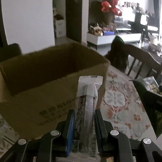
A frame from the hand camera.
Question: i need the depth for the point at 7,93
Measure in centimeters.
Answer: About 22.6 cm from the camera.

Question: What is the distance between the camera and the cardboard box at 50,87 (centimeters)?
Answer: Around 16.3 cm.

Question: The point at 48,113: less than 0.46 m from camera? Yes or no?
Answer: yes

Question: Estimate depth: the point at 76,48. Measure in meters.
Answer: Its depth is about 0.308 m.

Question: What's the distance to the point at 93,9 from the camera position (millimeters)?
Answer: 2103 mm, roughly.

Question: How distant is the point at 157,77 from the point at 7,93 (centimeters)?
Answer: Best guess: 61.5 cm.

